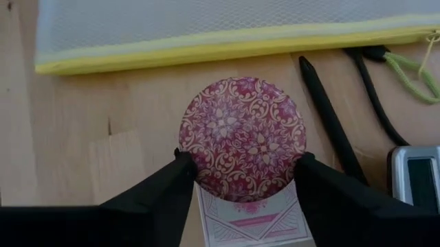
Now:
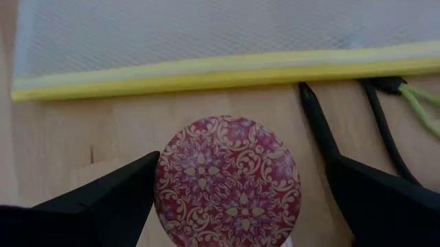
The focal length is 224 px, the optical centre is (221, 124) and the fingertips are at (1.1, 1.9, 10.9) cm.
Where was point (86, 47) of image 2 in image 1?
[106, 24]
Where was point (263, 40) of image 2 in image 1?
[264, 15]
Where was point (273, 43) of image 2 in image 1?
[274, 20]
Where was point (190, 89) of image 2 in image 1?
[202, 62]
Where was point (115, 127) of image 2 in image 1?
[132, 100]
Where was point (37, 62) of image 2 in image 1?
[60, 37]
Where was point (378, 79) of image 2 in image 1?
[364, 48]
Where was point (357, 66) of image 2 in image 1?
[346, 36]
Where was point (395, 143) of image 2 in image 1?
[383, 108]
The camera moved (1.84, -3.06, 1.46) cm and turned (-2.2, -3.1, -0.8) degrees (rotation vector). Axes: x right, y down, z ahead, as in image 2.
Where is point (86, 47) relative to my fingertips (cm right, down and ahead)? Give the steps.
In image 1: (106, 24)
Lens distortion: small
Without the rotation = (106, 24) rotated by (2.2, 3.1, 0.8) degrees = (120, 15)
Shift in x = 120 - 86 = 34 px
Pixels from centre = 120 - 221 = -101 px
Depth = (focal length * move right - pixels from centre * move ahead) / shift = (224 * 1.84 - (-101) * 1.46) / 34 = (412.16 - (-147.46)) / 34 = 559.62 / 34 = 16.5 cm
Right of the camera = (x - centre x) * depth / focal length = (86 - 221) * 16.5 / 224 = -9.9 cm
Down from the camera = (y - centre y) * depth / focal length = (47 - 124) * 16.5 / 224 = -5.7 cm
From the fingertips = (right, down, depth) - fingertips = (-9.9, -5.7, 16.5) - (1.1, 1.9, 10.9) = (-11.0, -7.6, 5.6) cm
Between the fingers? no
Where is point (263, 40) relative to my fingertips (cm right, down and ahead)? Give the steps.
In image 1: (264, 15)
Lens distortion: small
Without the rotation = (264, 15) rotated by (2.2, 3.1, 0.8) degrees = (279, 3)
Shift in y = 3 - 40 = -37 px
Pixels from centre = 3 - 124 = -121 px
Depth = (focal length * move down - pixels from centre * move ahead) / shift = (224 * (-3.06) - (-121) * 1.46) / (-37) = (-685.44 - (-176.66)) / (-37) = -508.78 / (-37) = 13.8 cm
Right of the camera = (x - centre x) * depth / focal length = (263 - 221) * 13.8 / 224 = 2.6 cm
Down from the camera = (y - centre y) * depth / focal length = (40 - 124) * 13.8 / 224 = -5.2 cm
From the fingertips = (right, down, depth) - fingertips = (2.6, -5.2, 13.8) - (1.1, 1.9, 10.9) = (1.5, -7.1, 2.9) cm
Between the fingers? no
